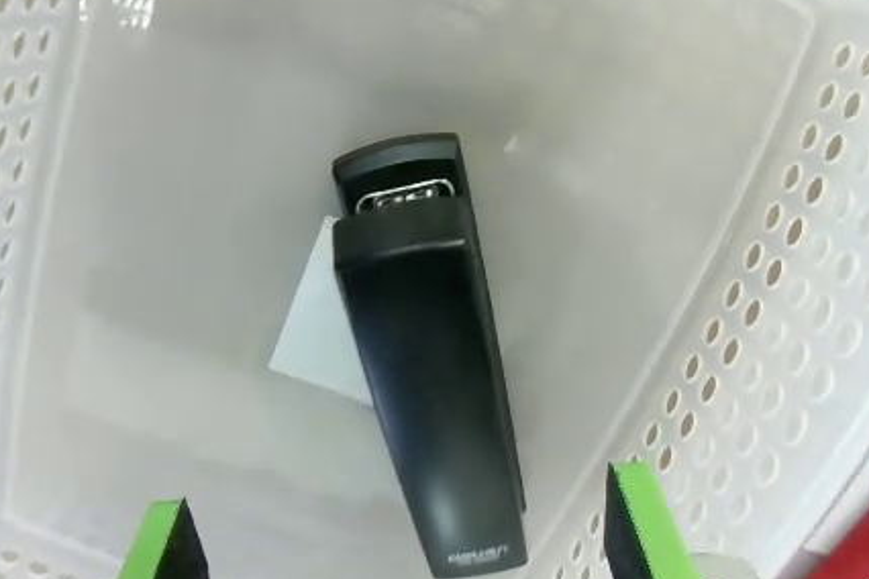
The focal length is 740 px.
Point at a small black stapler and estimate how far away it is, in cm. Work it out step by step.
Position in the image: (427, 370)
Opposite edges: (364, 370), (498, 345)
Size in the image = √((498 - 364)² + (370 - 345)²) = 136 px
Real size ≈ 2.9 cm
Distance = focal length × real size / size in the image = 740 × 2.9 / 136 = 15.8 cm
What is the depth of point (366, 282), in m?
0.147
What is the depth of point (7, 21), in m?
0.144
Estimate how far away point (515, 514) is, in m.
0.182
